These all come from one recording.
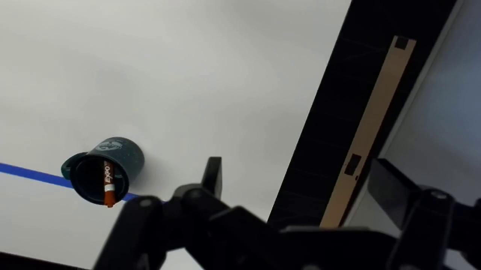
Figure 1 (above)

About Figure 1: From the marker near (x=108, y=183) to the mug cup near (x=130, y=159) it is 5.5 cm.
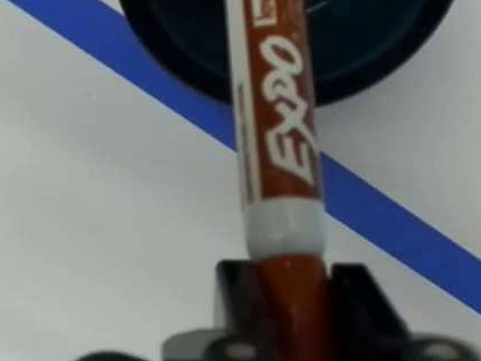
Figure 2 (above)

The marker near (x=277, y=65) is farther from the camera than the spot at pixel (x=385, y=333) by 3.8 cm.
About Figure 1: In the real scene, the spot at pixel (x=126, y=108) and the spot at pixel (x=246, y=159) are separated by 25.3 cm, point to point.
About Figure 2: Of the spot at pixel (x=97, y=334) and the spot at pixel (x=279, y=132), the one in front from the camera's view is the spot at pixel (x=279, y=132).
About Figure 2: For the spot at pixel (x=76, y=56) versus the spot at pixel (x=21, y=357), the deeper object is the spot at pixel (x=21, y=357).
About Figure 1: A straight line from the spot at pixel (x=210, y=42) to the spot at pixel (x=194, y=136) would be 18.1 cm long.
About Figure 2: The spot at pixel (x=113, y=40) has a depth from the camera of 35.6 cm.
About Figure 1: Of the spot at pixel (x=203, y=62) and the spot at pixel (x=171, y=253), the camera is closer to the spot at pixel (x=203, y=62).
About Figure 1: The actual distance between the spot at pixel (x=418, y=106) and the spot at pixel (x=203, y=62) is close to 115.6 cm.
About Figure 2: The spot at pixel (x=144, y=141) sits 37.9 cm from the camera.
